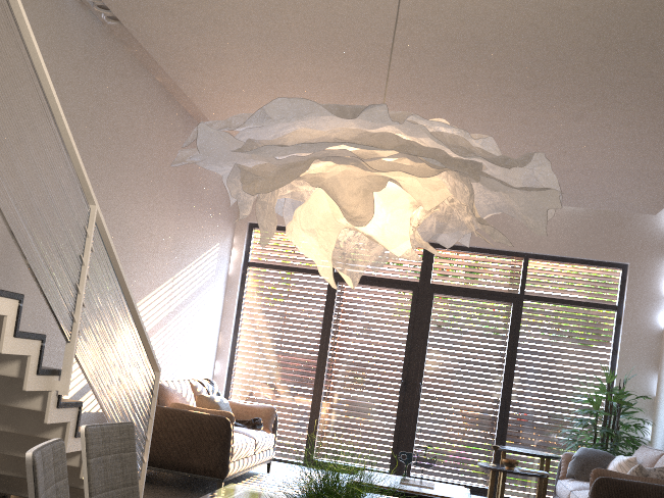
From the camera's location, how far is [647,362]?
1051 cm

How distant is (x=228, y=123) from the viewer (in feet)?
8.20

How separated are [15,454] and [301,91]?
3775mm

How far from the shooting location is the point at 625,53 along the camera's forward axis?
5886 mm

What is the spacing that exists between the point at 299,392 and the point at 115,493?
8.10 metres

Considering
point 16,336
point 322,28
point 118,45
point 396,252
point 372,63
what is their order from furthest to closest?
1. point 118,45
2. point 372,63
3. point 322,28
4. point 16,336
5. point 396,252

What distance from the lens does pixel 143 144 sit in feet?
25.8

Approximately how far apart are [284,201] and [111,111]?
4410mm

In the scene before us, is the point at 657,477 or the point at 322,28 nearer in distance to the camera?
the point at 322,28

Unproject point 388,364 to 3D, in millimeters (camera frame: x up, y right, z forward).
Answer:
(-1416, 681, 11045)

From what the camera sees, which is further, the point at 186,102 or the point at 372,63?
the point at 186,102

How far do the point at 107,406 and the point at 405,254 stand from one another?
3068mm

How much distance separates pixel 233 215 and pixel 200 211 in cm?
141

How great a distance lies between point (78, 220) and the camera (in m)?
4.45

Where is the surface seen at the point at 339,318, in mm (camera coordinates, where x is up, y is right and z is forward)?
(-868, 85, 11208)

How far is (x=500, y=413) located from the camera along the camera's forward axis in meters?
10.7

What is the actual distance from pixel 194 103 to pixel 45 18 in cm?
242

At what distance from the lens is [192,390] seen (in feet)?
29.2

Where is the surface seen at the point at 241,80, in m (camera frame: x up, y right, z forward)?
(1.36, -0.74, 7.36)

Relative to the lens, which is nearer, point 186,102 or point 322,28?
point 322,28

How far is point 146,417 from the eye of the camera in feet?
19.0

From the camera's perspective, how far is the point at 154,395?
5909 mm

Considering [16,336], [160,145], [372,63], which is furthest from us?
[160,145]
